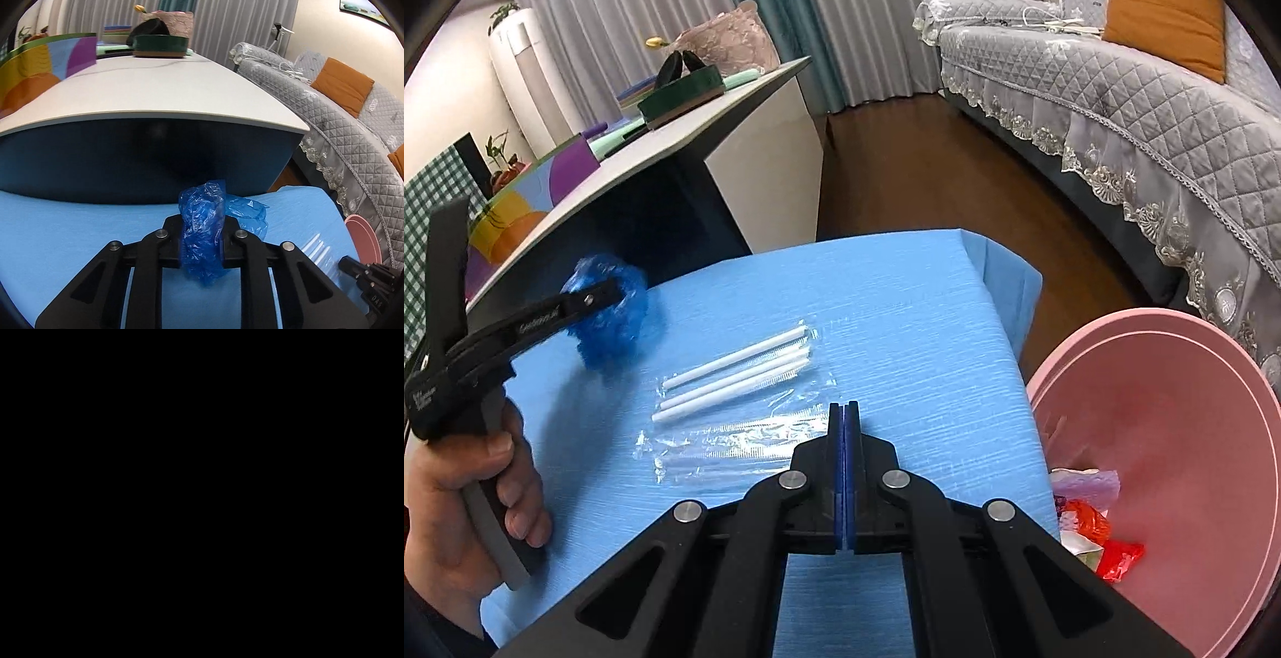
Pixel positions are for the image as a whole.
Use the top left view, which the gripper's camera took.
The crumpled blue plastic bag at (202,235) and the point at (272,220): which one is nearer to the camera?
crumpled blue plastic bag at (202,235)
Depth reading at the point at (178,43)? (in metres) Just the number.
0.287
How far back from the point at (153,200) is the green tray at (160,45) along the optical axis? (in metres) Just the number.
0.133
